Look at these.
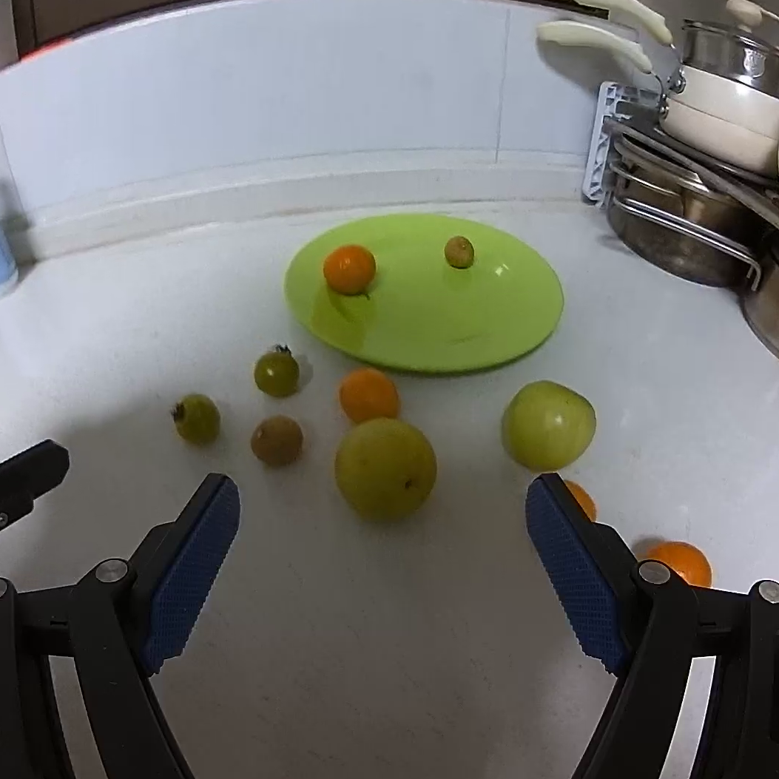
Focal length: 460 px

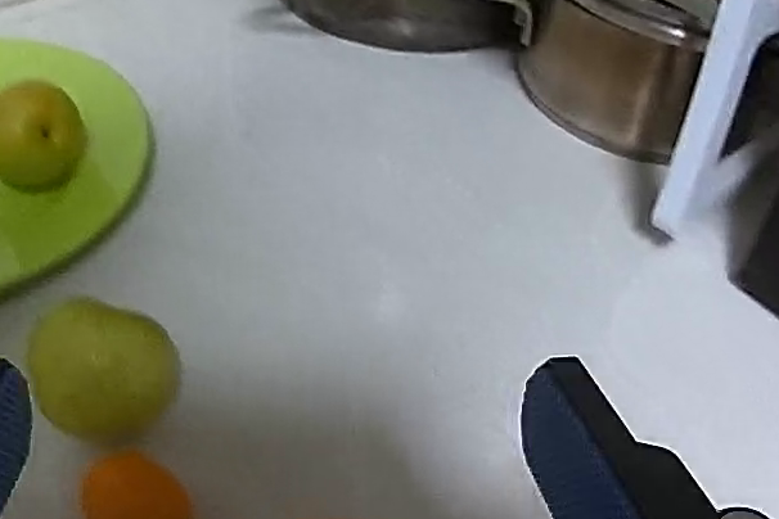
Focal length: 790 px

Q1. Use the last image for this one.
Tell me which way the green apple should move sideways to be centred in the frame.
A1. right

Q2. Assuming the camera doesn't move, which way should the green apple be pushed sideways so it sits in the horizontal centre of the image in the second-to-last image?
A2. left

